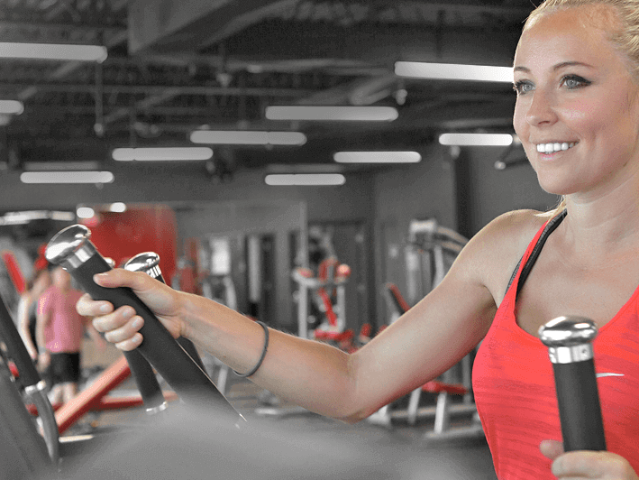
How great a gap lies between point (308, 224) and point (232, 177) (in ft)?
6.88

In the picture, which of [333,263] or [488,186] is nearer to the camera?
[333,263]

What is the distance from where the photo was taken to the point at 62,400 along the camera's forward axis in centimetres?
825

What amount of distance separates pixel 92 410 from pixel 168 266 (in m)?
12.5

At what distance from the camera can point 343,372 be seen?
1505 millimetres

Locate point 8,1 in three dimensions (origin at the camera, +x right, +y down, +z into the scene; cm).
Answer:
(-308, -239, 1029)

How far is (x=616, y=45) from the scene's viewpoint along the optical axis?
118 cm

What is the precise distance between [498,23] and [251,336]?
32.4 ft

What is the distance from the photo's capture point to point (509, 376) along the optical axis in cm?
124

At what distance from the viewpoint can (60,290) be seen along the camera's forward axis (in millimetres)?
8432

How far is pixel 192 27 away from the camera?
8988mm

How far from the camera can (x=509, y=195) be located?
15.6 m

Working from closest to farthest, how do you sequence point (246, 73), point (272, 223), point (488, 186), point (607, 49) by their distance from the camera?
1. point (607, 49)
2. point (246, 73)
3. point (488, 186)
4. point (272, 223)

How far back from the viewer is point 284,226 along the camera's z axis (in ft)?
62.4

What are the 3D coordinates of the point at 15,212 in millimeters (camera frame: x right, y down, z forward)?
(-4980, -460, 17038)

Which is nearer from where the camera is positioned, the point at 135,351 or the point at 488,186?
the point at 135,351

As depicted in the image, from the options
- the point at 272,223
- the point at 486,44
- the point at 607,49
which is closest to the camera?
the point at 607,49

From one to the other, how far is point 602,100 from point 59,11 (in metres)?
10.0

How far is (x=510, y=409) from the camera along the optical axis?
125 cm

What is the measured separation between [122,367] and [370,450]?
4868 millimetres

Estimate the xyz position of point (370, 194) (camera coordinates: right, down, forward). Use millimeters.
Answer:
(1043, -917, 19666)

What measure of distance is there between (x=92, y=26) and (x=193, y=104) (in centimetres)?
528

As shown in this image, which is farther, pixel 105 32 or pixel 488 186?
pixel 488 186
